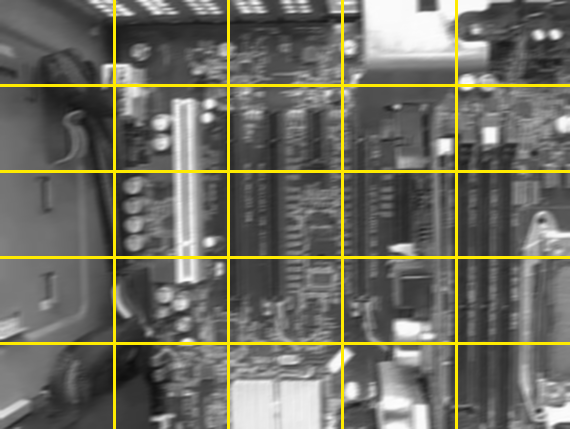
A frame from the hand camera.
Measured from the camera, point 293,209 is 30.6 centimetres away.
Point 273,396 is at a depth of 30.5 centimetres.
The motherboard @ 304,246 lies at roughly 30.6 centimetres from the camera.
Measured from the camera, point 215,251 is 31.0 centimetres away.
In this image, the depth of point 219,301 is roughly 31.3 centimetres.
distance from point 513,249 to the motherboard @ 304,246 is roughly 10.0 centimetres
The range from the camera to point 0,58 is 23.6 centimetres.
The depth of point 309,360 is 30.7 centimetres.
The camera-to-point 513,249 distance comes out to 29.1 centimetres.
